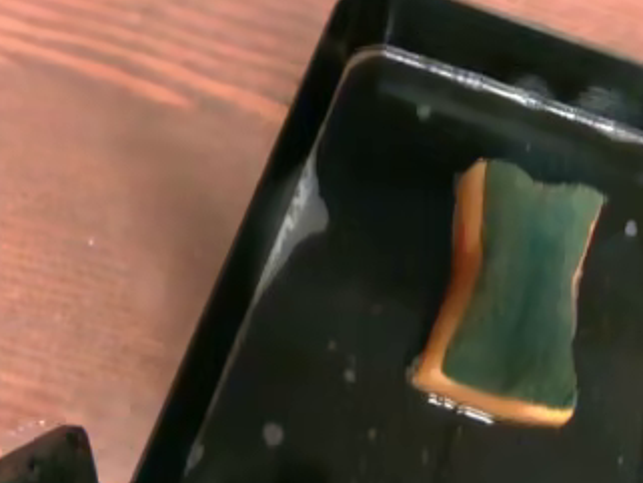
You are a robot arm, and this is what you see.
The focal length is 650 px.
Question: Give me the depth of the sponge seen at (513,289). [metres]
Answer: 0.230 metres

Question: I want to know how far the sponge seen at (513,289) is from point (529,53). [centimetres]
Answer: 10.6 centimetres

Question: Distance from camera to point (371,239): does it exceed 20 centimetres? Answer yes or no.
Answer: yes

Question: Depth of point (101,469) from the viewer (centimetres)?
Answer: 23.3 centimetres

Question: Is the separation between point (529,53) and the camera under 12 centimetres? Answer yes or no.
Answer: no

